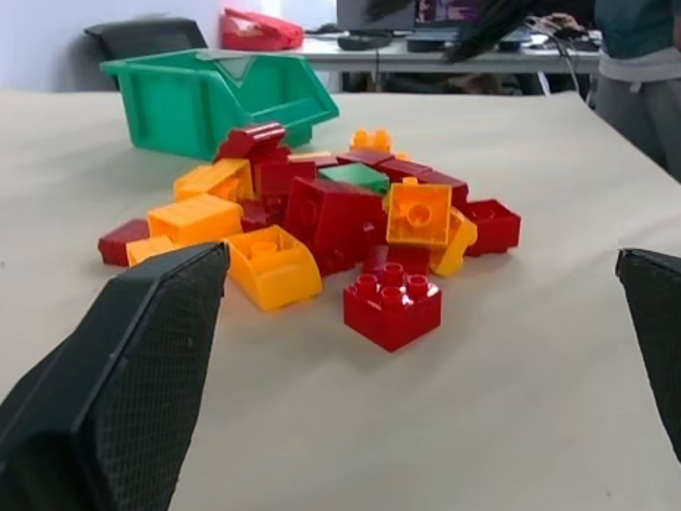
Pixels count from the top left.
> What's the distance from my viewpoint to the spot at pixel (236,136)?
371 mm
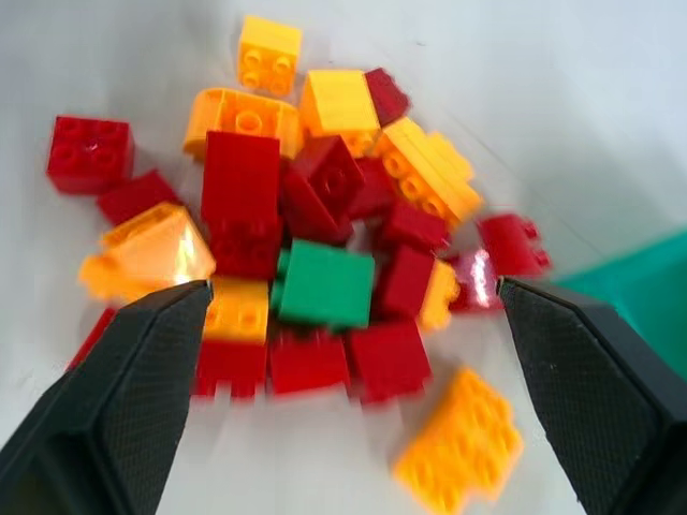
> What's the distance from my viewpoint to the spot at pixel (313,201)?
173 mm
